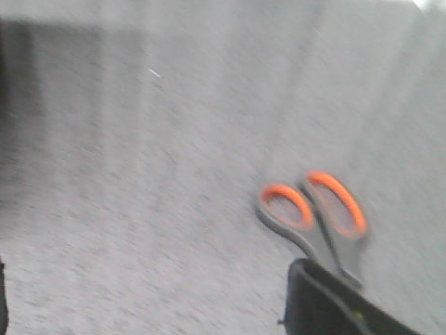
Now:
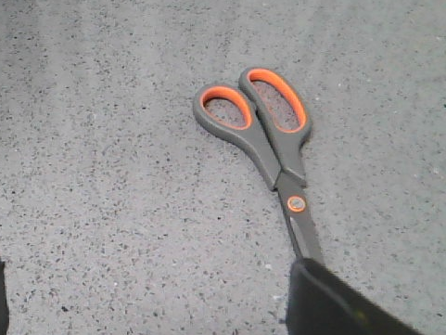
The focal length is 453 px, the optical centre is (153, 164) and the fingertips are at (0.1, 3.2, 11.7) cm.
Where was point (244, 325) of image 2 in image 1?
out of view
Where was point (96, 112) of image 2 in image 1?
[164, 199]
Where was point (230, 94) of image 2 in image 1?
[290, 193]
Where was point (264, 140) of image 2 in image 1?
[322, 240]
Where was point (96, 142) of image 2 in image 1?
[162, 226]
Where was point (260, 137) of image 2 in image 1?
[318, 237]
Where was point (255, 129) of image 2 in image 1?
[313, 229]
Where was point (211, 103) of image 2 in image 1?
[272, 200]
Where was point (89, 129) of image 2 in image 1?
[156, 214]
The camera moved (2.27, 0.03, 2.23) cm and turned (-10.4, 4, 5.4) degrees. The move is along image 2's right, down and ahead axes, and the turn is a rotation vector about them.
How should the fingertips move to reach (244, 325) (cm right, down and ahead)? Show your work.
Match in image 1: out of view, so can't triangulate
Depth ≈ 24.3 cm
Right of the camera ≈ 4.8 cm
Down from the camera ≈ 8.5 cm
From the fingertips = (right, down, depth) - fingertips = (4.8, 8.5, 24.3) - (0.1, 3.2, 11.7) = (4.7, 5.3, 12.6) cm
If I closed now, would that point be between the fingertips? no
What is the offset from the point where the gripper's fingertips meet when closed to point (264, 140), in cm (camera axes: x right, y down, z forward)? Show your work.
Match in image 1: (322, 240)
Lens distortion: small
Corrected for the turn = (322, 240) rotated by (10.4, -4, -5.4) degrees = (288, 142)
Shift in x = 288 - 264 = 24 px
Pixels from centre = 288 - 153 = 135 px
Depth = (focal length · move right - pixels from centre · move ahead) / shift = (453 · 2.27 - 135 · 2.23) / 24 = (1028.31 - 301.05) / 24 = 727.26 / 24 = 30.3 cm
Right of the camera = (x - centre x) · depth / focal length = (264 - 153) · 30.3 / 453 = 7.4 cm
Down from the camera = (y - centre y) · depth / focal length = (140 - 164) · 30.3 / 453 = -1.6 cm
From the fingertips = (right, down, depth) - fingertips = (7.4, -1.6, 30.3) - (0.1, 3.2, 11.7) = (7.3, -4.8, 18.6) cm
If I closed now, would that point be between the fingertips? no
